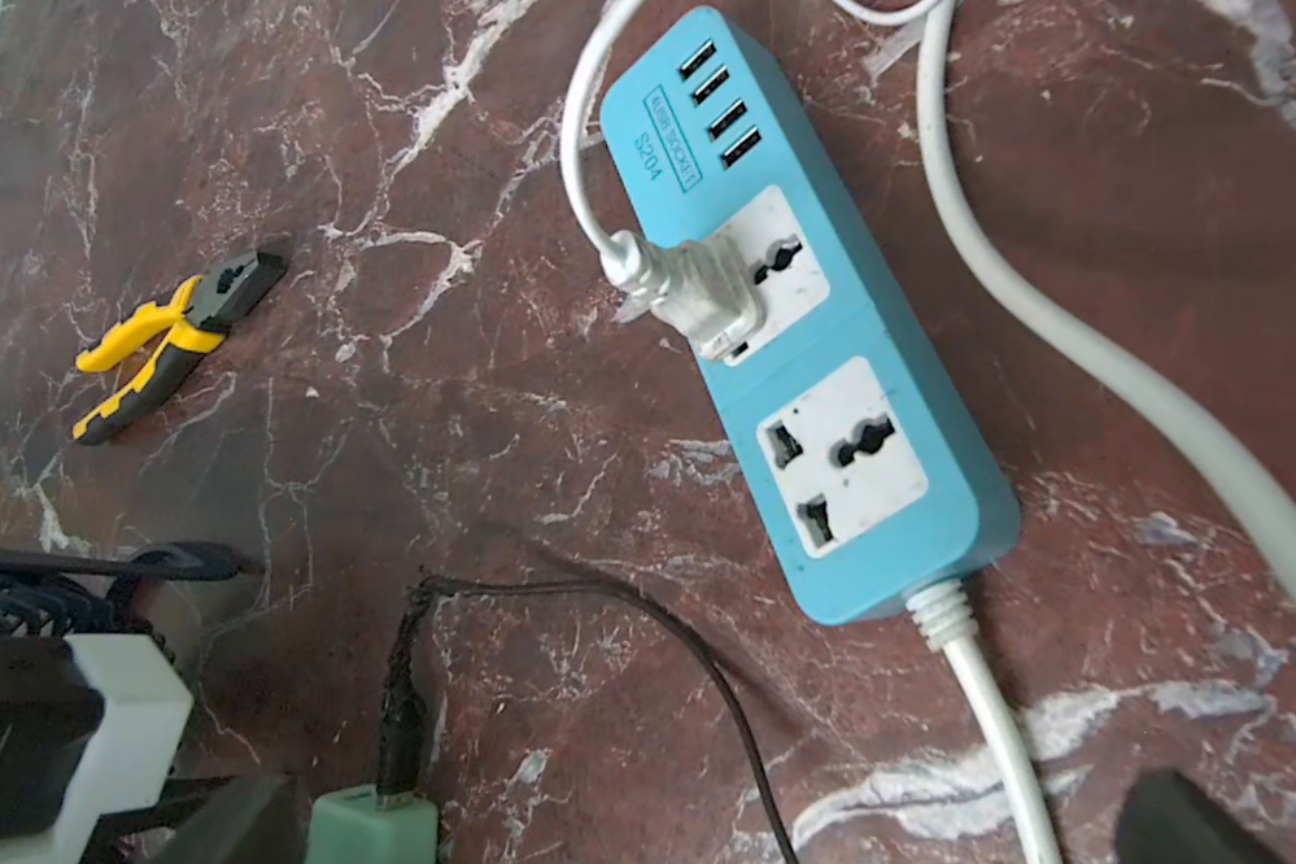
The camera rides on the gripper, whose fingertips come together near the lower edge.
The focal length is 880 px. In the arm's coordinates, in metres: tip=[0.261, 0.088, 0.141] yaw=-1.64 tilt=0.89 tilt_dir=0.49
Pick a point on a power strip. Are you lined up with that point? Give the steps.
Power strip: at (828, 347)
Spot straight below the gripper: (1023, 687)
Error right in the picture ≈ -0.032 m
Error up in the picture ≈ 0.073 m
Picture right, in the arm's axes = (cos(yaw), sin(yaw)) = (cos(-1.64), sin(-1.64)) = (-0.069, -0.998)
Picture up, in the arm's axes = (-sin(yaw), cos(yaw)) = (0.998, -0.069)
Move = error right × picture right + error up × picture up = -0.032 × (-0.069, -0.998) + 0.073 × (0.998, -0.069) = (0.075, 0.027) m
Goal = tip + move = (0.261, 0.088) + (0.075, 0.027) = (0.336, 0.115) m
Length of the move = √(0.075² + 0.027²) = 0.080 m
Lined up (within 0.02 m)? 0.080 ≥ 0.02, so no
